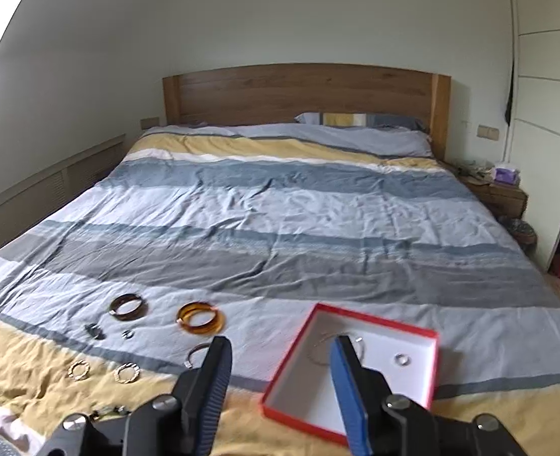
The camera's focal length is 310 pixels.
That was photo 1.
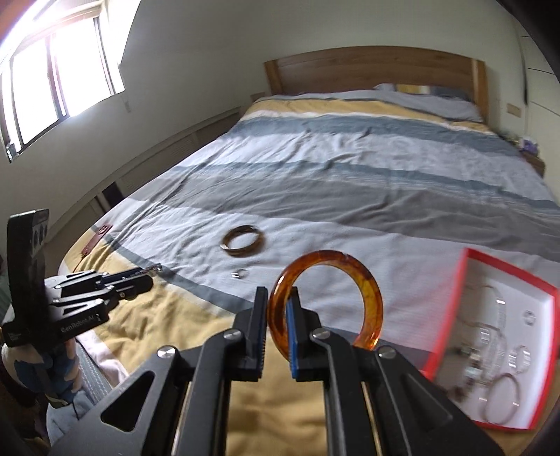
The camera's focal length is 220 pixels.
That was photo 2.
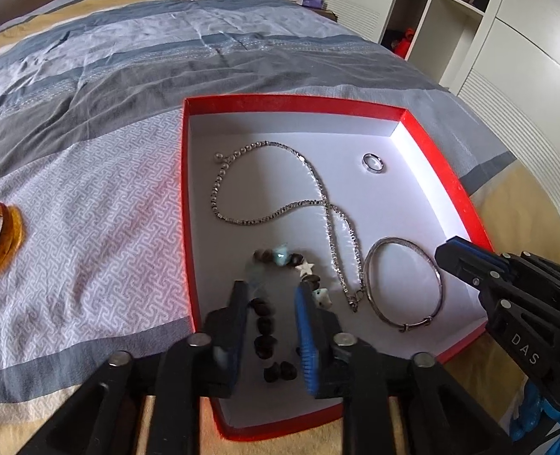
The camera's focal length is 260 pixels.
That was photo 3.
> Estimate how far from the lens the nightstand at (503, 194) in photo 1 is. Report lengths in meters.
1.448m
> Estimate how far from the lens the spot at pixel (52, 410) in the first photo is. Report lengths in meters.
0.313m
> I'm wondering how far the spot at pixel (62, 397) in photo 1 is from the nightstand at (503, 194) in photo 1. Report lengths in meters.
2.024m
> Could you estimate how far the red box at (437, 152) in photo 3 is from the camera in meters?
0.195m
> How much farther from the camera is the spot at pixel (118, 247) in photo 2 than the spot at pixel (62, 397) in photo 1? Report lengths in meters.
0.129m
